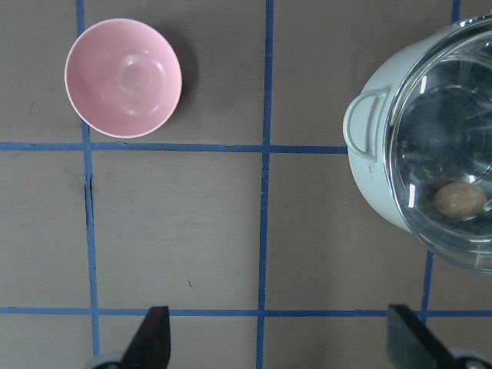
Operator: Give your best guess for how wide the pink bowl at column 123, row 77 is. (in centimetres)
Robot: 13.4 cm
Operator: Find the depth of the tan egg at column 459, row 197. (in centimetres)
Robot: 42.3 cm
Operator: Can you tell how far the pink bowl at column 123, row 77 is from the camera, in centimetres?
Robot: 45.7 cm
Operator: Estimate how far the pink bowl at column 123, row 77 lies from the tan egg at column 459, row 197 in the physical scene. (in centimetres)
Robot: 44.1 cm
